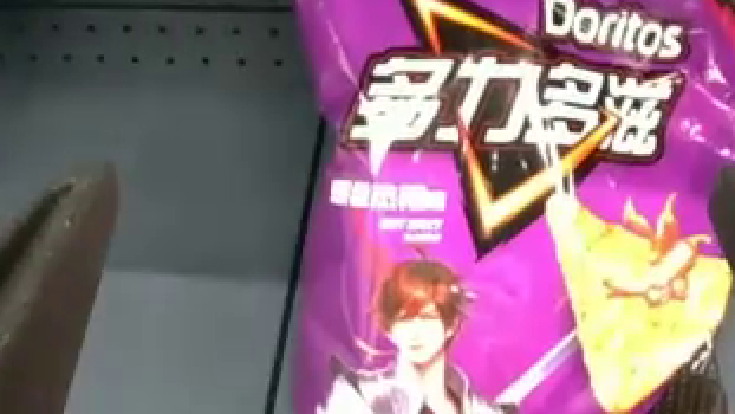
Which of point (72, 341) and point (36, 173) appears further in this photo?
point (36, 173)

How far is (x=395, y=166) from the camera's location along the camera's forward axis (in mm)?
281

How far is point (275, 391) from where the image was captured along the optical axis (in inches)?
15.07

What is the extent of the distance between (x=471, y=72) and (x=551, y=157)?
0.136 ft

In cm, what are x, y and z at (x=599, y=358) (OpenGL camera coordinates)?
(8.4, -5.5, -28.4)

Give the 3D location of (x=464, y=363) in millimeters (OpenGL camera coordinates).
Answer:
(35, -57, -287)

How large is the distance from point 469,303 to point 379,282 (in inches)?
1.32

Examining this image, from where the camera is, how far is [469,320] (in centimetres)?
28.5

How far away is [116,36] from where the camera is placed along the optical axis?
0.51 meters

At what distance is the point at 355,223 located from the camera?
286mm

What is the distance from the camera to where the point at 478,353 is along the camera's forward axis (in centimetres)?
28.6

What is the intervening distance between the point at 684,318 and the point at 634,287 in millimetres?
23

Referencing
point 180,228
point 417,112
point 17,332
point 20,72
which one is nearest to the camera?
point 17,332

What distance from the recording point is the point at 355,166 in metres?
0.28

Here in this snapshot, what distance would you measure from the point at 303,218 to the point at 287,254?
0.03m

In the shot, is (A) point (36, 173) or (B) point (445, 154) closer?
(B) point (445, 154)

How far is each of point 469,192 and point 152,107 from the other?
1.001 ft

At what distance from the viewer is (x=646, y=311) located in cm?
28.3

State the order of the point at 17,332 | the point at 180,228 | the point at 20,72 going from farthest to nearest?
the point at 20,72, the point at 180,228, the point at 17,332

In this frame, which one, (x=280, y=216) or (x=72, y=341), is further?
(x=280, y=216)

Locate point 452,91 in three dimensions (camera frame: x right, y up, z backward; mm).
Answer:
(30, 41, -277)

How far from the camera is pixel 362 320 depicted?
0.29 m

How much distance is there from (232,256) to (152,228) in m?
0.05
